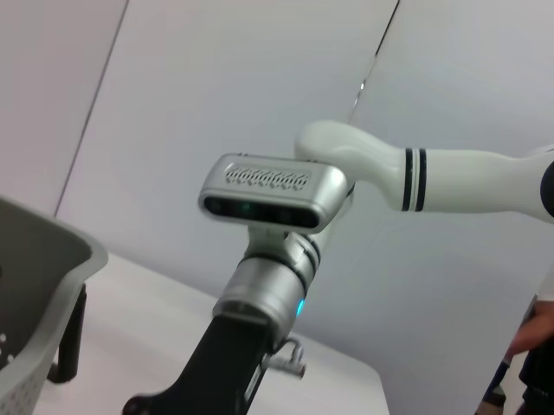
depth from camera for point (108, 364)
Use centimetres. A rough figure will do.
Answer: approx. 57 cm
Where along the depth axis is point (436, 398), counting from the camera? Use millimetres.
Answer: approx. 915 mm
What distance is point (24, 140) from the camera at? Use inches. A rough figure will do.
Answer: approx. 33 in
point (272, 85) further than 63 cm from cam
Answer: yes
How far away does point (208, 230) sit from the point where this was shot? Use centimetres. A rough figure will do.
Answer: approx. 88 cm
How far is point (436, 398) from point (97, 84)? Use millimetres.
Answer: approx. 771 mm
